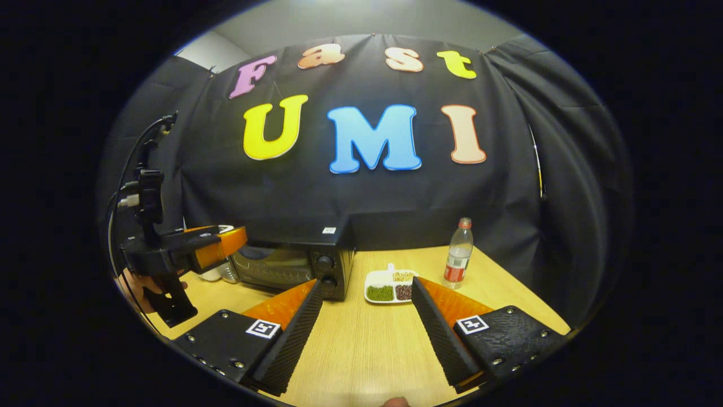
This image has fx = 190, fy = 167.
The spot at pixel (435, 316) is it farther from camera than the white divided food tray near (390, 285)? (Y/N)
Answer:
N
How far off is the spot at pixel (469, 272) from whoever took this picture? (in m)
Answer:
around 0.45 m
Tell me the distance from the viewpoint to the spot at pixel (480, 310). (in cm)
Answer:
around 8 cm
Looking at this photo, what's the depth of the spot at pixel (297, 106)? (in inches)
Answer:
around 23 in
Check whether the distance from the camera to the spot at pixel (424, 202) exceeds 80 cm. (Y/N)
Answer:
N
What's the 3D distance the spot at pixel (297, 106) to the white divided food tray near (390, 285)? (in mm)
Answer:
around 772 mm
